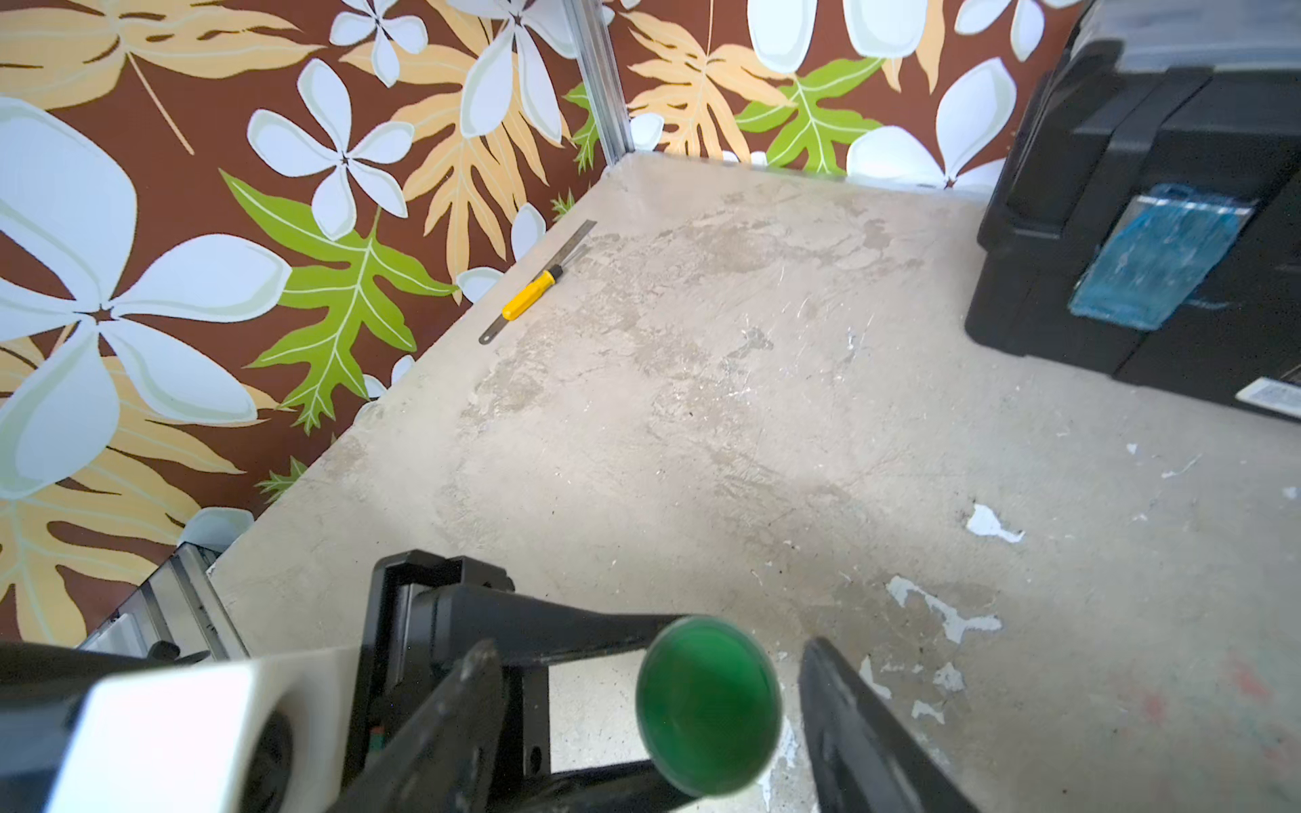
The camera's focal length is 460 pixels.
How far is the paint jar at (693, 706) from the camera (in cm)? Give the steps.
True span ≈ 3.2 cm
Opposite edges: (635, 706), (781, 706)
Span in the image = 781 − 635 = 146 px
Depth = focal length × true span / span in the image = 460 × 3.2 / 146 = 10.1 cm
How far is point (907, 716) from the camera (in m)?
0.259
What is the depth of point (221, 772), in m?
0.061
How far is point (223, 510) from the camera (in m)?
0.480
